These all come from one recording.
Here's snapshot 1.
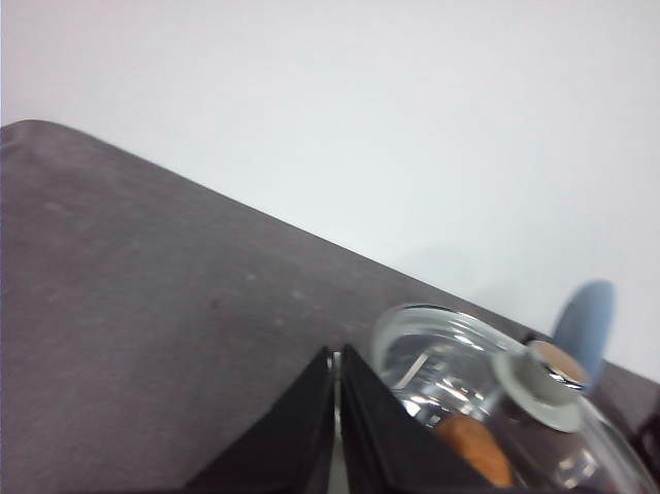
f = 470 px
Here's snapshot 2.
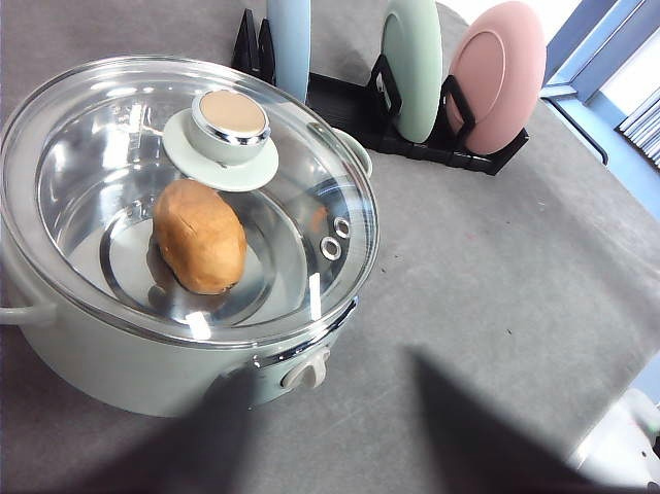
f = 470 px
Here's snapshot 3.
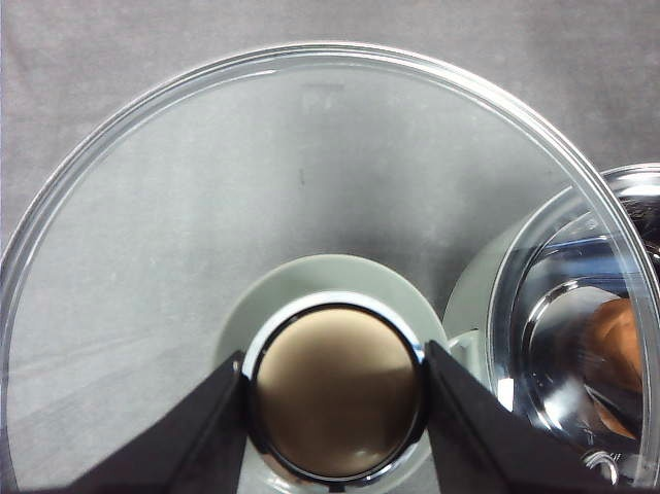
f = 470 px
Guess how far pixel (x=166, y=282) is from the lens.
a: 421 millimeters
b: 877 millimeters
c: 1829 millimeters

a: 421 millimeters

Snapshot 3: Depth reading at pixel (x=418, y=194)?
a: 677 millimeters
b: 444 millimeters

b: 444 millimeters

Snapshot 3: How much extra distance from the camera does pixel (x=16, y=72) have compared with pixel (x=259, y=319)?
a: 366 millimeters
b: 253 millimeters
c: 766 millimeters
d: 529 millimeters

a: 366 millimeters

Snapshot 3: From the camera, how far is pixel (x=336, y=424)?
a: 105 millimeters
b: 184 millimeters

a: 105 millimeters

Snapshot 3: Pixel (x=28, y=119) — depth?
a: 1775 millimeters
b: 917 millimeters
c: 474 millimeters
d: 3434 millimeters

c: 474 millimeters

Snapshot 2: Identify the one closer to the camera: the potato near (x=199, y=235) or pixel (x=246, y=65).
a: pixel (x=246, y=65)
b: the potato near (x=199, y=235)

b: the potato near (x=199, y=235)

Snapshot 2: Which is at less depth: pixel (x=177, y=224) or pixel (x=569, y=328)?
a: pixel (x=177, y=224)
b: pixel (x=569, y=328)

a: pixel (x=177, y=224)

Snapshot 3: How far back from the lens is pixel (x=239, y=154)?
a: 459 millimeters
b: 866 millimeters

a: 459 millimeters

